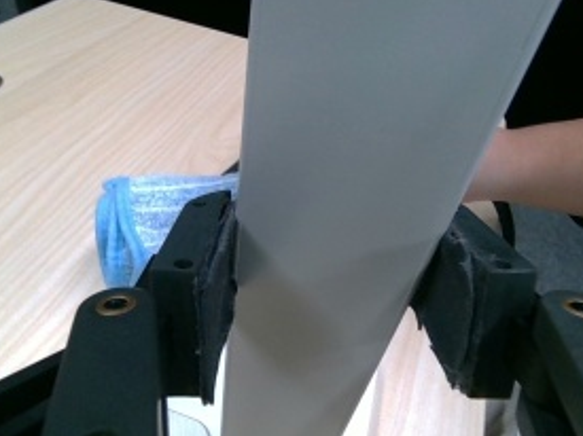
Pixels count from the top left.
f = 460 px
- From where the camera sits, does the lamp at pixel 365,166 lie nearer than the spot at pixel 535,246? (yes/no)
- yes
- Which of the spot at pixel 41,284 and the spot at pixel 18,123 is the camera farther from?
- the spot at pixel 18,123
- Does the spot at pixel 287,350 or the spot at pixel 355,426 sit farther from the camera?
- the spot at pixel 355,426
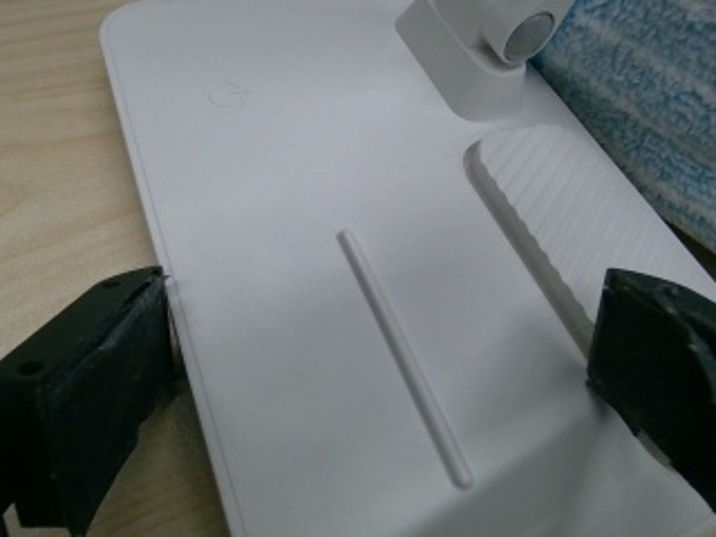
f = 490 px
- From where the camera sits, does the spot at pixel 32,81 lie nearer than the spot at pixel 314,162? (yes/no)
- no
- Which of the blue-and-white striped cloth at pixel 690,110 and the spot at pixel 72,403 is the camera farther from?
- the blue-and-white striped cloth at pixel 690,110
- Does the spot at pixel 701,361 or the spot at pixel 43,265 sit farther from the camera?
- the spot at pixel 43,265
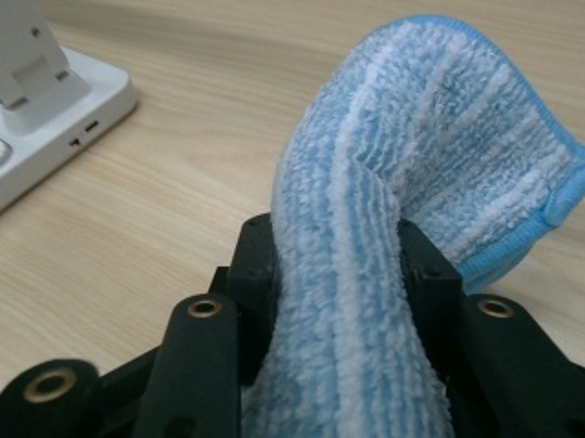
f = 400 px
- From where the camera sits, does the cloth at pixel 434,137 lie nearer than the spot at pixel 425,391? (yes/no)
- no
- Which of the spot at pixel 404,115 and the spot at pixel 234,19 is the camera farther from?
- the spot at pixel 234,19
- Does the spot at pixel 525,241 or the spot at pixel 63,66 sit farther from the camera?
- the spot at pixel 63,66
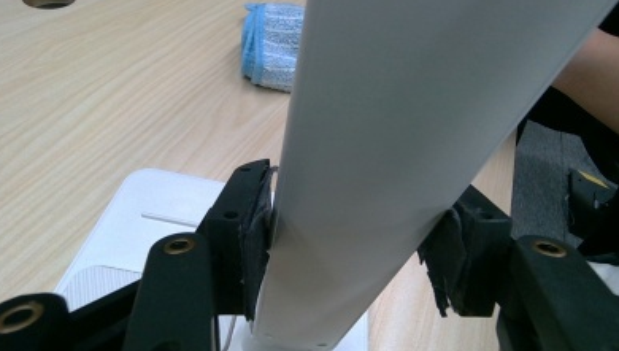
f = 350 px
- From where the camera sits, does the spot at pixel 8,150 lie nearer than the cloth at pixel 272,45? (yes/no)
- yes
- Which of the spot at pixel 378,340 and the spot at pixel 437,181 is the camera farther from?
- the spot at pixel 378,340
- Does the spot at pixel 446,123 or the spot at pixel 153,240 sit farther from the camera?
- the spot at pixel 153,240
